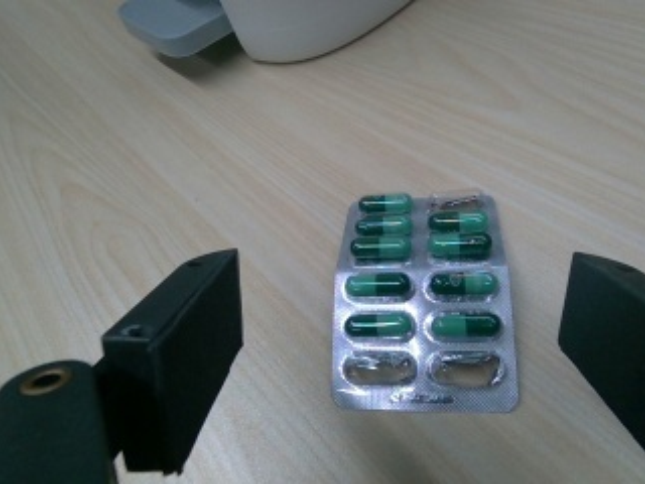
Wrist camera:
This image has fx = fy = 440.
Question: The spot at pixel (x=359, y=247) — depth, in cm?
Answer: approx. 15.2 cm

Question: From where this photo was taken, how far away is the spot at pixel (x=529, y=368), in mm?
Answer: approx. 131 mm

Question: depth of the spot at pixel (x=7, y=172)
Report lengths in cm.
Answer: approx. 24.5 cm

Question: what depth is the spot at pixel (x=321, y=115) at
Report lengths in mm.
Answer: approx. 213 mm

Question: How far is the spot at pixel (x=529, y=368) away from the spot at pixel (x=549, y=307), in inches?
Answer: approx. 0.9 in

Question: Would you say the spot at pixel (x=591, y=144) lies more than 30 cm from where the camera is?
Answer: no

